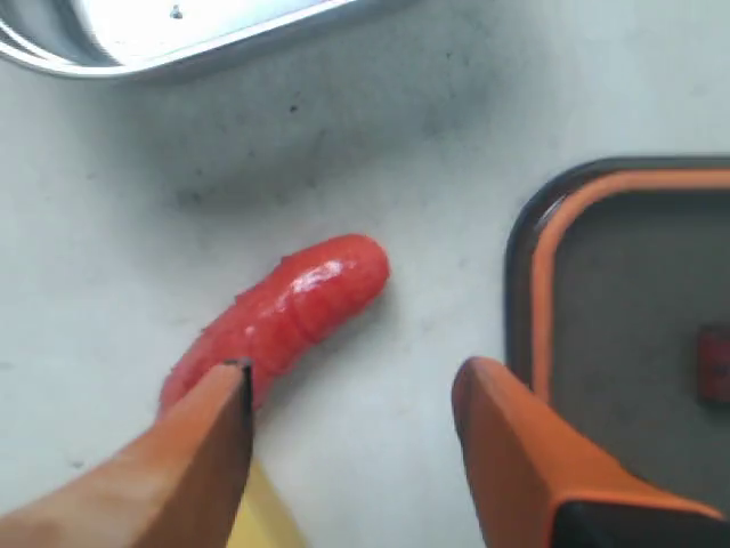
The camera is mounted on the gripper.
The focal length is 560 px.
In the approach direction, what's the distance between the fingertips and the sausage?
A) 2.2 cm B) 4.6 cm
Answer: B
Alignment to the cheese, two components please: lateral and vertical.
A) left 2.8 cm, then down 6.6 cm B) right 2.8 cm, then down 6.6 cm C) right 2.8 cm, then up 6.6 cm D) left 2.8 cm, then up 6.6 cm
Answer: A
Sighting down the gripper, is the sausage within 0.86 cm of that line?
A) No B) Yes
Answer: A
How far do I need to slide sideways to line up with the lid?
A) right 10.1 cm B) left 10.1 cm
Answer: A
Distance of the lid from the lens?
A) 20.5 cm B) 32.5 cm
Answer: A
